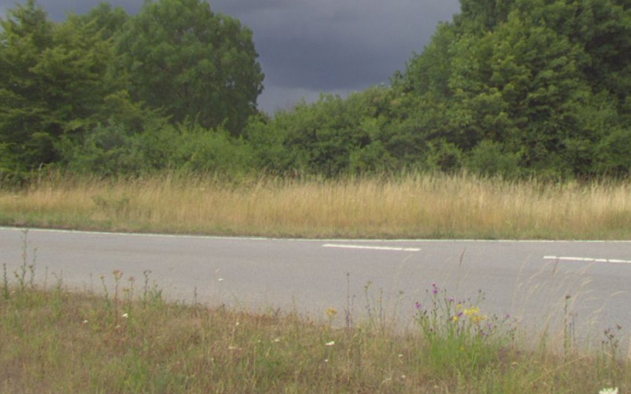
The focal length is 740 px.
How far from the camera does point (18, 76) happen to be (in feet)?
80.1

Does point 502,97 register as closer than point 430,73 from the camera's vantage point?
Yes

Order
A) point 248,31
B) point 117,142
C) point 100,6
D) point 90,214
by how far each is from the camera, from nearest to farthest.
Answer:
point 90,214
point 117,142
point 248,31
point 100,6

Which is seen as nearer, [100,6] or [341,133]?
[341,133]

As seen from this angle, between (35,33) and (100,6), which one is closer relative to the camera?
(35,33)

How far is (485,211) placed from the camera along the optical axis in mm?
15323

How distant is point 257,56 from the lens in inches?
1263

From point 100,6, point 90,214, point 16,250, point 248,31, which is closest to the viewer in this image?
point 16,250

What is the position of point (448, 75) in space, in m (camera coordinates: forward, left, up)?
(26.31, -4.78, 4.25)

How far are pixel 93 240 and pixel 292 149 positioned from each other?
13.8 meters

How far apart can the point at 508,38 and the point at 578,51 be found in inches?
100

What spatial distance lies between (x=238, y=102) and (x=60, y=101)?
7897mm

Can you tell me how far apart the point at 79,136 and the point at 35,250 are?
47.3 ft

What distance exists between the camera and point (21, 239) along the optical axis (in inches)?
493

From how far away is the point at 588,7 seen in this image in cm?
2691

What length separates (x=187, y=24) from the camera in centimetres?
3063

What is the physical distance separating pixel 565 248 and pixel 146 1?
2486 cm

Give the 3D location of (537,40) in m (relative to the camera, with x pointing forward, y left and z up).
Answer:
(26.09, -8.00, 5.45)

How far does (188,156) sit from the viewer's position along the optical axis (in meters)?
24.0

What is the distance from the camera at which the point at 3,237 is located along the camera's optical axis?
12.9m

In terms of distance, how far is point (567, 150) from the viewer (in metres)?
25.4

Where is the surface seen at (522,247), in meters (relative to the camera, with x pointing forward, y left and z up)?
(11.18, -3.11, -0.72)

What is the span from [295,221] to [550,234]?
5.12 metres
